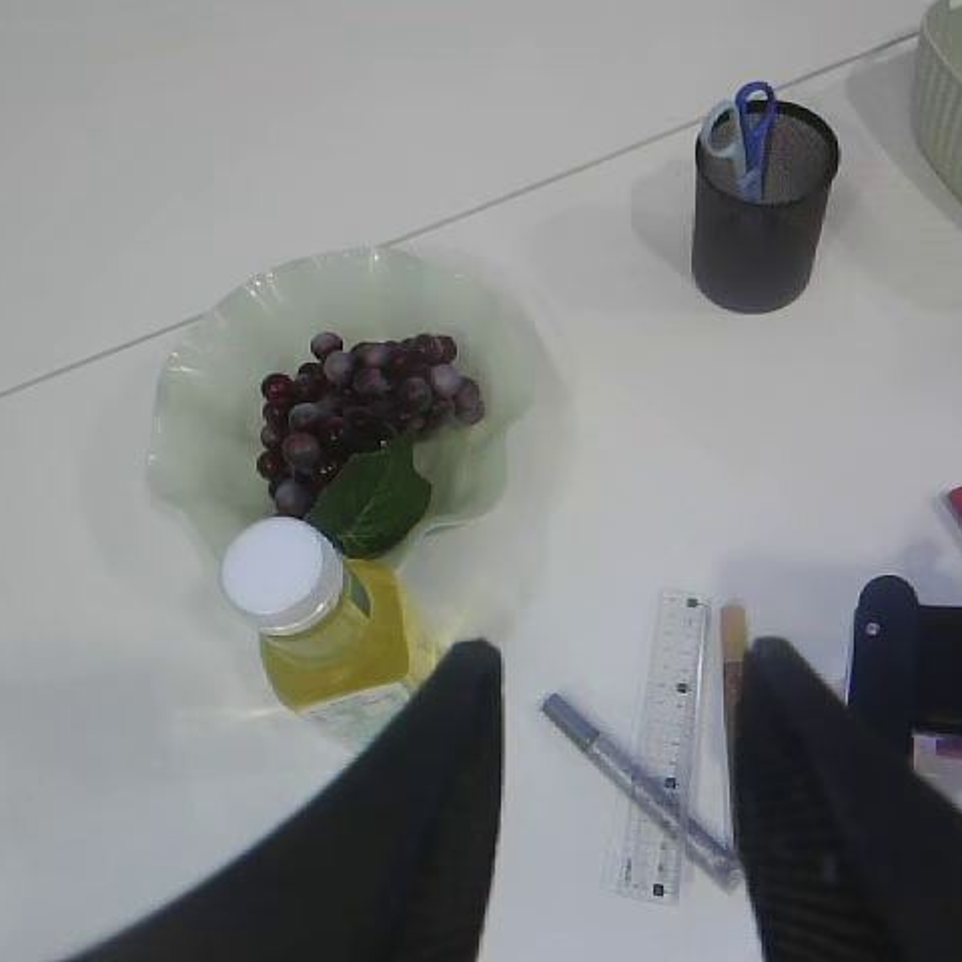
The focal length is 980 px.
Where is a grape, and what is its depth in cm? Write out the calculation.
Position in the image: (361, 401)
Endpoints: (259, 455), (455, 346)
Size in pixels = sqrt((455 - 259)**2 + (455 - 346)**2) = 224 px
Actual size ~ 13.3 cm
Depth = focal length * actual size / size in pixels = 980 * 13.3 / 224 = 58.2 cm
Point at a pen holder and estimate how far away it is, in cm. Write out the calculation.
Position in the image: (764, 207)
Endpoints: (696, 204), (824, 209)
Size in pixels = sqrt((824 - 696)**2 + (209 - 204)**2) = 128 px
Actual size ~ 7.4 cm
Depth = focal length * actual size / size in pixels = 980 * 7.4 / 128 = 56.7 cm
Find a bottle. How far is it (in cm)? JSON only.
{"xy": [321, 632], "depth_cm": 37.5}
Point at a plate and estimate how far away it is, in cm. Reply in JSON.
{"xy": [209, 383], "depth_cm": 59.3}
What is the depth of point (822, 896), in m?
0.080
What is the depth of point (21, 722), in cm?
54.5
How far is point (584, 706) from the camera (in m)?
0.529
